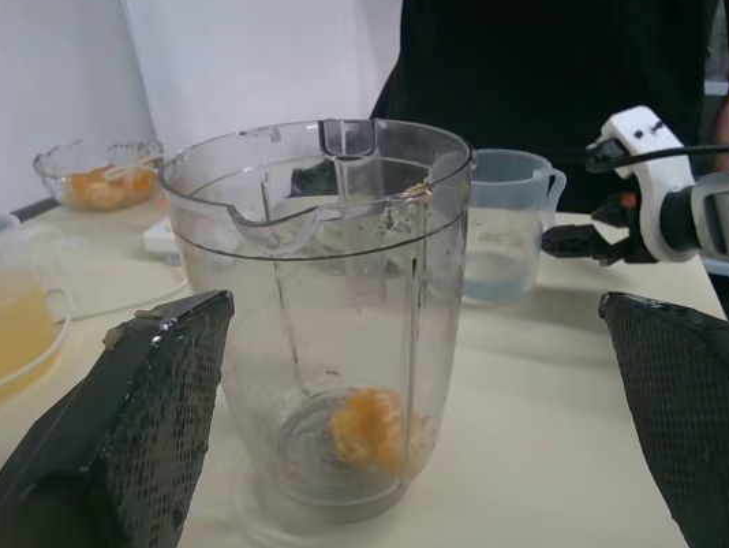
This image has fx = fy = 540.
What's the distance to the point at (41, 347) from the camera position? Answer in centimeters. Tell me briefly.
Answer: 40.1 cm.
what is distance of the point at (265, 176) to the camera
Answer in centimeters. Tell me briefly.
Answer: The point at (265, 176) sits about 26.8 cm away.
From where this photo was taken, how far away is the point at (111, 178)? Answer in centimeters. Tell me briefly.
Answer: Depth: 65.3 cm.
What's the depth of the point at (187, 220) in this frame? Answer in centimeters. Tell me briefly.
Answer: Somewhere near 19.5 cm.
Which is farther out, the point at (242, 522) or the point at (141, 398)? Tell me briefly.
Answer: Probably the point at (242, 522).
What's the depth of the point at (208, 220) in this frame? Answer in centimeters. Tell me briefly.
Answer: The point at (208, 220) sits about 18.5 cm away.
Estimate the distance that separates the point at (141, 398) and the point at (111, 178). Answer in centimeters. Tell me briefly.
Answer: Close to 66.7 cm.
